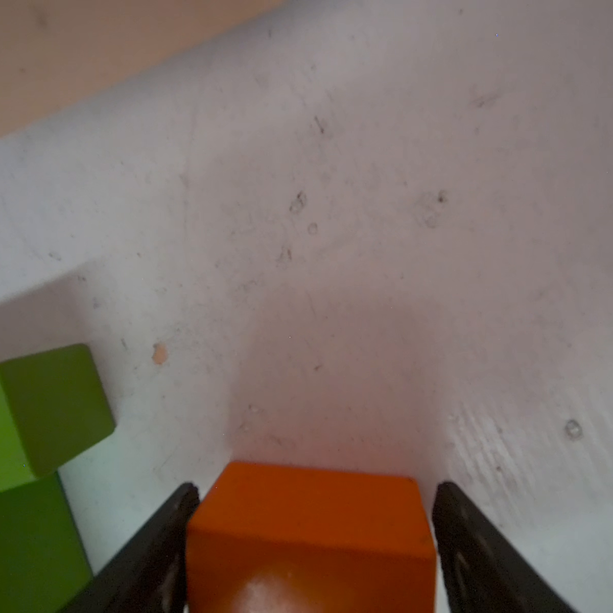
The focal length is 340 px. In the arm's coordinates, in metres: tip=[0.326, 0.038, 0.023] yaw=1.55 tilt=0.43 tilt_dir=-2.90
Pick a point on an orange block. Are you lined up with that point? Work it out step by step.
Orange block: pixel (302, 539)
Going straight down, the gripper lands at: (323, 501)
Gap right in the picture ≈ -0.003 m
Gap up in the picture ≈ 0.003 m
Picture right, in the arm's axes = (cos(yaw), sin(yaw)) = (cos(1.55), sin(1.55)) = (0.021, 1.000)
Picture up, in the arm's axes = (-sin(yaw), cos(yaw)) = (-1.000, 0.021)
Move = gap right × picture right + gap up × picture up = -0.003 × (0.021, 1.000) + 0.003 × (-1.000, 0.021) = (-0.003, -0.003) m
Target = tip + move = (0.326, 0.038) + (-0.003, -0.003) = (0.323, 0.035) m
Length of the move = √((-0.003)² + (-0.003)²) = 0.004 m
Lined up (within 0.02 m)? 0.004 < 0.02, so yes
